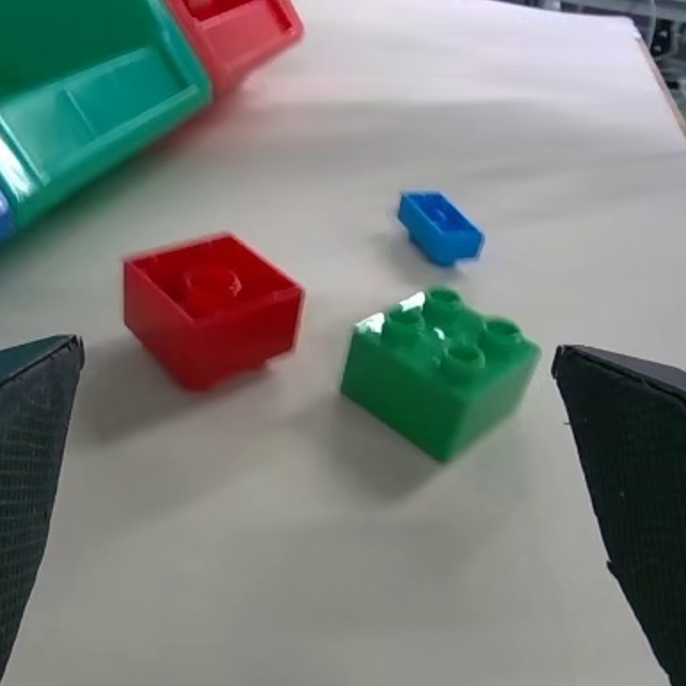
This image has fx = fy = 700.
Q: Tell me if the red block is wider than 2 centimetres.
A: Yep
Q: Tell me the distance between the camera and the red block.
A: 16.5 centimetres
